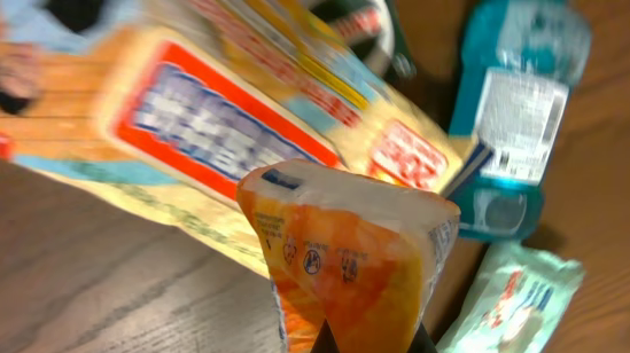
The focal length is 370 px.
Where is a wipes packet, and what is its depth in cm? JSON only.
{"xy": [356, 248], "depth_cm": 7.0}
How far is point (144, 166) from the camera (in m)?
0.15
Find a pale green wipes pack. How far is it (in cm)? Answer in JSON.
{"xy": [527, 281], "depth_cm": 25.4}
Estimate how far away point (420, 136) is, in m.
0.18
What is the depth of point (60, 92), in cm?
13.2
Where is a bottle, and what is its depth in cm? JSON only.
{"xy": [527, 34], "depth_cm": 19.5}
